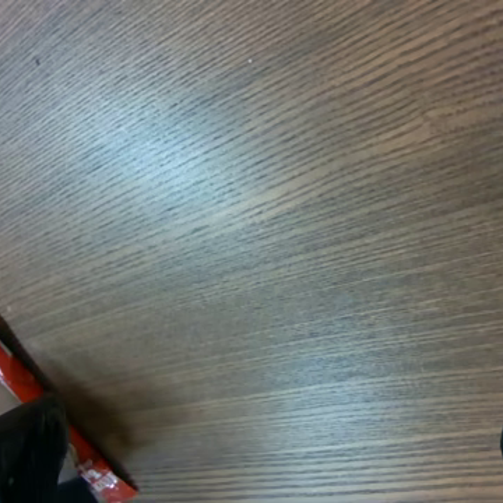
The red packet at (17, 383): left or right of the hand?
left
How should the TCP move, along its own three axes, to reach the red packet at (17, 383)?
17.4 centimeters to the left, then 12.8 centimeters down, then 15.6 centimeters forward
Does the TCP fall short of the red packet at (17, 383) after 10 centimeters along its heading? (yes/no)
yes
